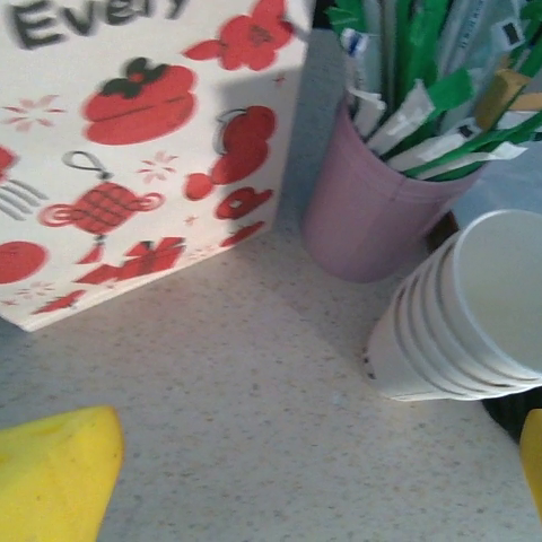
Operator: Which way, right or left, is the correct direction to pan the camera to centre the white cup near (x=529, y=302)?
A. left
B. right
Robot: B
Operator: Between saying the gift bag near (x=122, y=127) is on the photo's right and saying it is on the photo's left, which is accurate, the second or the first?
A. the first
B. the second
Robot: B
Operator: If you covered the half of the photo that does show the part of the gift bag near (x=122, y=127), which half would stay visible, left or right?
A. right
B. left
Robot: A
